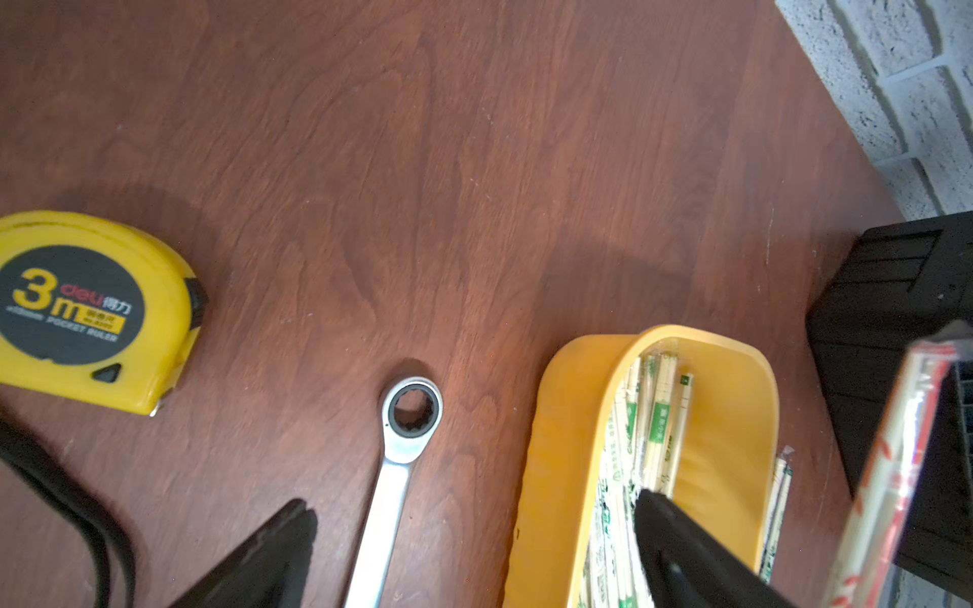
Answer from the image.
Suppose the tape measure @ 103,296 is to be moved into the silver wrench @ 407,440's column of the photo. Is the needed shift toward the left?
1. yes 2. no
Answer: 2
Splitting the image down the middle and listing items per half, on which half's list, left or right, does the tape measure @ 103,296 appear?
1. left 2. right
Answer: 1
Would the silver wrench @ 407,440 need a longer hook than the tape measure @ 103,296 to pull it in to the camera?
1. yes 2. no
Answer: 1
